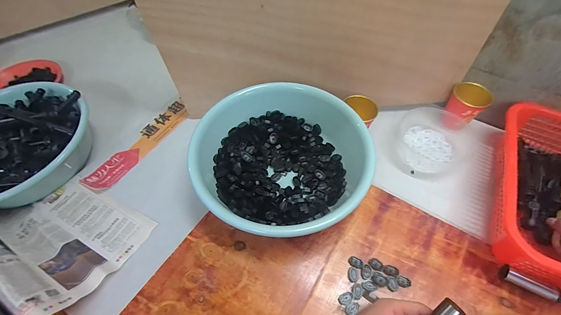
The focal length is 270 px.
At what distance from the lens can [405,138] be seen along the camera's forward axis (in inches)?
22.55

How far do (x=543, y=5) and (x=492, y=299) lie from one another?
1.526ft

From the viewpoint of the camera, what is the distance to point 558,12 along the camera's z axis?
1.360ft

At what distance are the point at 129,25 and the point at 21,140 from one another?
535mm

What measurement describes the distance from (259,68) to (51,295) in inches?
19.27

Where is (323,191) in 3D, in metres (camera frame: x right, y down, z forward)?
(0.080, 0.064, 0.495)

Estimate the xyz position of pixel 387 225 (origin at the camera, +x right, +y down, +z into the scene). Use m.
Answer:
(0.187, 0.119, 0.462)

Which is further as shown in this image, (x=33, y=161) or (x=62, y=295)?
(x=33, y=161)

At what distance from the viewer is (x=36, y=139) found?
0.52 meters

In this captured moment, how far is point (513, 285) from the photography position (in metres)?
0.41

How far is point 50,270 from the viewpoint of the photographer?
1.387ft

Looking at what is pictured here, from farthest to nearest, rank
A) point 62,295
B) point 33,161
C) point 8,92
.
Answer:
point 8,92, point 33,161, point 62,295

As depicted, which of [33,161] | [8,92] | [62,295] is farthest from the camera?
[8,92]

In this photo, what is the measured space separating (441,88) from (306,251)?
0.45 metres

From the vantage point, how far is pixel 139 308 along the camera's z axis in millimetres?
395

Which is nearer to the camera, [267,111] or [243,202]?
[243,202]

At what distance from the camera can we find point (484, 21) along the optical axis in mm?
455

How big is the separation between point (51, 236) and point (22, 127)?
0.24m

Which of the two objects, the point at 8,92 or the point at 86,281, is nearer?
the point at 86,281

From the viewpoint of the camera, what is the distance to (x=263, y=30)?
461 mm

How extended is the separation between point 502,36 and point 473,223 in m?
0.34

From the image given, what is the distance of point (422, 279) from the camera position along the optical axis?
0.41 m

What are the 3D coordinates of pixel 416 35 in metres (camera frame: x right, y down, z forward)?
(0.244, -0.218, 0.475)
